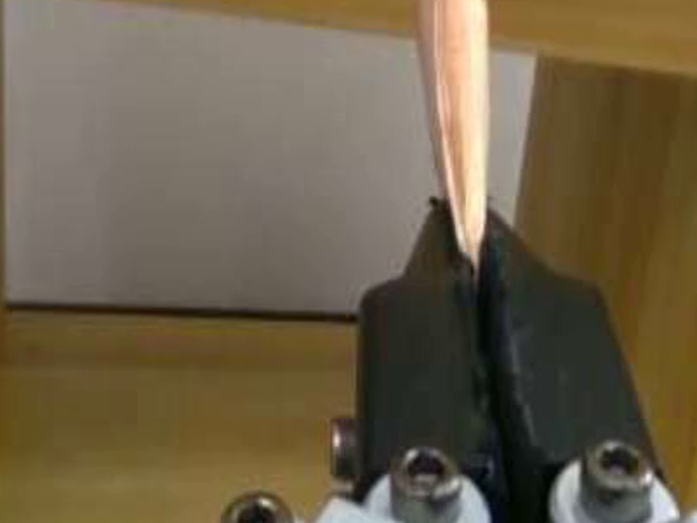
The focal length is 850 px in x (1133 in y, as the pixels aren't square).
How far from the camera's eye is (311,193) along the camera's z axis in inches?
40.75

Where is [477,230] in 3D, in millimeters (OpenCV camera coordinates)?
(20, -4, 131)

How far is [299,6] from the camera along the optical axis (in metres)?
0.473

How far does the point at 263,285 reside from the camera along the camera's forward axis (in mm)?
1058

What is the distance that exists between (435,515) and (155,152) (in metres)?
0.933

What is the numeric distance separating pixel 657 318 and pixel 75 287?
670 mm

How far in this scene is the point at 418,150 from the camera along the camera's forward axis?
3.445 feet

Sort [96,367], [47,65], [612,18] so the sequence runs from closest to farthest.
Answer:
[612,18], [96,367], [47,65]

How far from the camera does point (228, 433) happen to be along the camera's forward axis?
71.1cm

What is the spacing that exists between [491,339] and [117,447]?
60.6cm

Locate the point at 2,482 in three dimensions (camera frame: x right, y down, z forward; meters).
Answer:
(-0.251, 0.120, 0.624)

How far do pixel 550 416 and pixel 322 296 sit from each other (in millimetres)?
976

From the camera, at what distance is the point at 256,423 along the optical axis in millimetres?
726

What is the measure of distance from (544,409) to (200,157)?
3.032ft

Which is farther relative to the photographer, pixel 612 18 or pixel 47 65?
pixel 47 65

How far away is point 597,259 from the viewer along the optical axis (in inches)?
31.11

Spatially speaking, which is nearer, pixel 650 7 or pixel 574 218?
pixel 650 7

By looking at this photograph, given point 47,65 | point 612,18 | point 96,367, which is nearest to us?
point 612,18

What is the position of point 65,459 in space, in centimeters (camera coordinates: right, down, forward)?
(-21.7, 11.4, 65.7)

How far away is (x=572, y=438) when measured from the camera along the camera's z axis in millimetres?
99

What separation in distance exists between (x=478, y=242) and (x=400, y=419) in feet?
0.118

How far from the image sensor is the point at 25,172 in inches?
38.06
